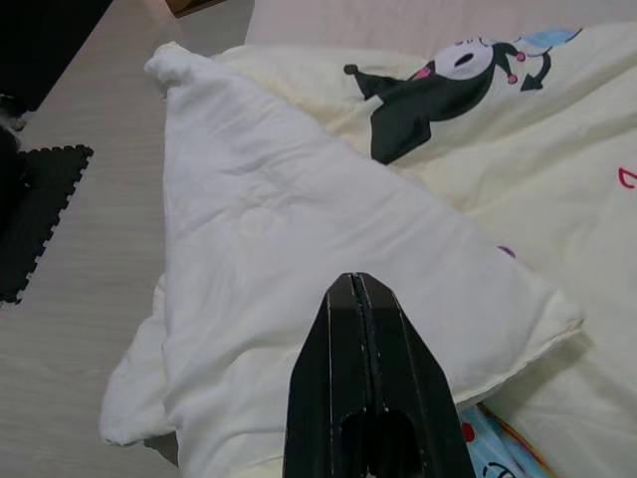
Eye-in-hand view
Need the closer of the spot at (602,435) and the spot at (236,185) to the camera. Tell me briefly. Should be the spot at (602,435).
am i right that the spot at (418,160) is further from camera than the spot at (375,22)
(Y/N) N
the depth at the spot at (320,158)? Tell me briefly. Close to 17.3 inches.
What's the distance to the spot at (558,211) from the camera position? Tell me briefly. About 14.0 inches.
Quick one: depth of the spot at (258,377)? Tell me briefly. Looks like 11.7 inches.
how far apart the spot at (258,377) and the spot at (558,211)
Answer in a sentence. The distance is about 11.5 inches.
